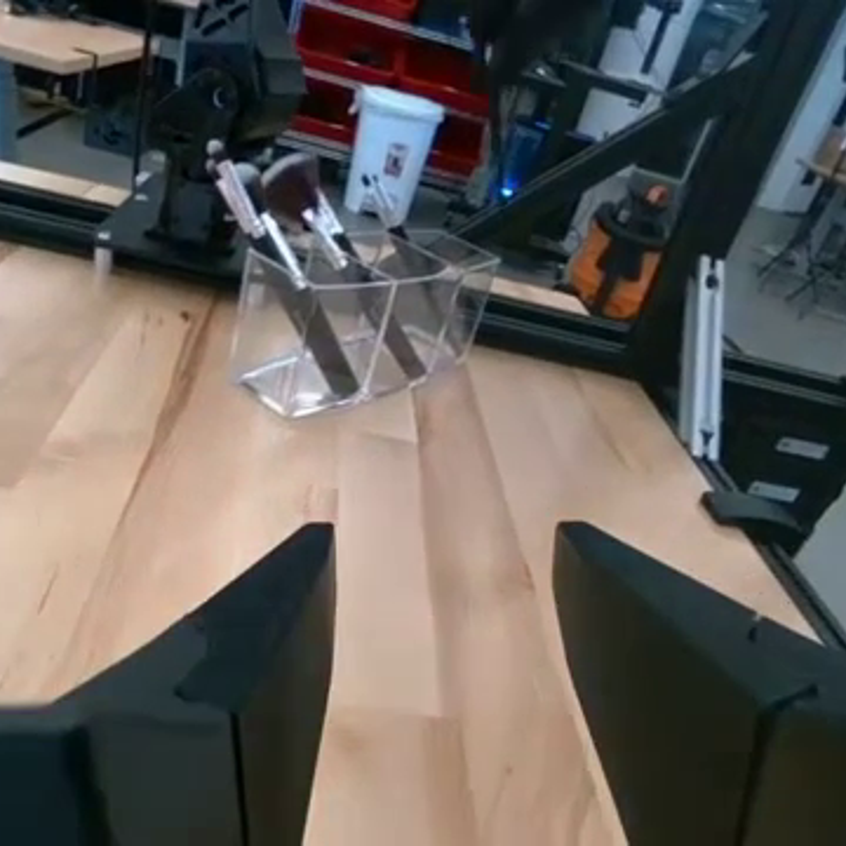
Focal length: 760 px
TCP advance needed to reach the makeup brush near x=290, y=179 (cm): 33.1
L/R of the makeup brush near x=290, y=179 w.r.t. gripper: left
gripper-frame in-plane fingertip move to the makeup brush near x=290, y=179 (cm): left: 6.1, up: 4.2
